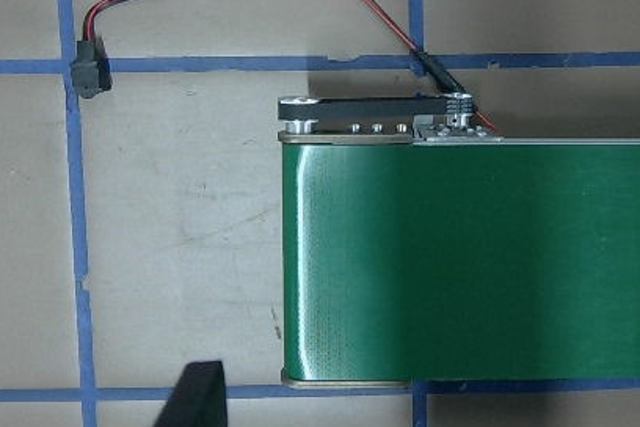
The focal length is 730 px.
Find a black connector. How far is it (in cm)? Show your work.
Position in the image: (90, 66)
Edges: (86, 39), (93, 95)
Span in the image = √((93 − 86)² + (95 − 39)²) = 56 px
Physical span ≈ 3.8 cm
Depth = focal length × physical span ÷ span in the image = 730 × 3.8 ÷ 56 = 49.5 cm
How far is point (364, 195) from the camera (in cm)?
43.8
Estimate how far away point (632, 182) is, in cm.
44.2
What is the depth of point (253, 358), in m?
0.524
